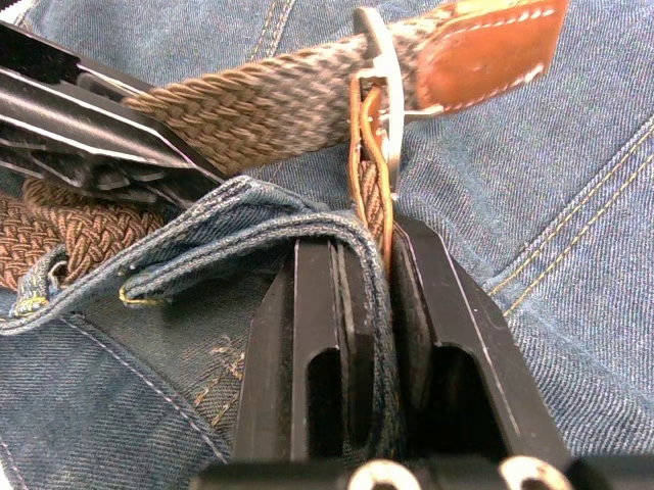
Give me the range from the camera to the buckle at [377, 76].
That's 3.3 inches.
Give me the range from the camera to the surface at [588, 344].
That's 3.7 inches.
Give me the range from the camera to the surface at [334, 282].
That's 2.6 inches.
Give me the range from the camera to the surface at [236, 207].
That's 3.2 inches.
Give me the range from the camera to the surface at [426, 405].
That's 2.4 inches.
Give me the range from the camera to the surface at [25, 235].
That's 4.4 inches.
